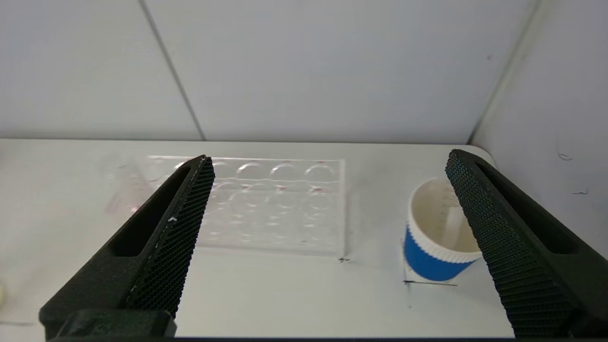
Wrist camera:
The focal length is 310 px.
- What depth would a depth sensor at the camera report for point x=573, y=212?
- 265mm
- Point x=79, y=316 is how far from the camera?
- 62mm
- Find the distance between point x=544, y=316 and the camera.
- 73mm
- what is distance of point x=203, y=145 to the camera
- 464mm
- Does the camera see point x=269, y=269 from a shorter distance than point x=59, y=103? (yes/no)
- Yes
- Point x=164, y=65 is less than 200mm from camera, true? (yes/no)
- No
